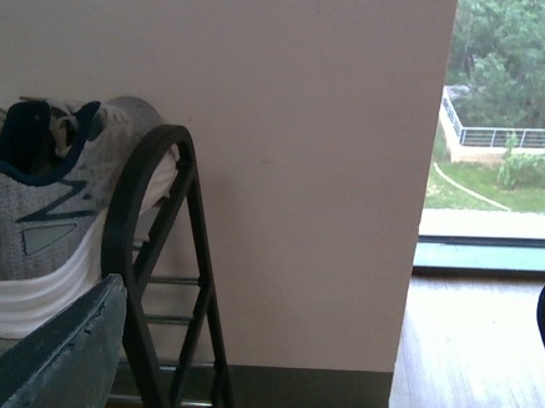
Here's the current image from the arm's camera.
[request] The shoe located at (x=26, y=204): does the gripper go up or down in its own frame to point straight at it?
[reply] down
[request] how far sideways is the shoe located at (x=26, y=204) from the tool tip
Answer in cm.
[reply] left by 16.4 centimetres
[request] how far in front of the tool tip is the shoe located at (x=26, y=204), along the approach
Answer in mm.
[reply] ~168 millimetres
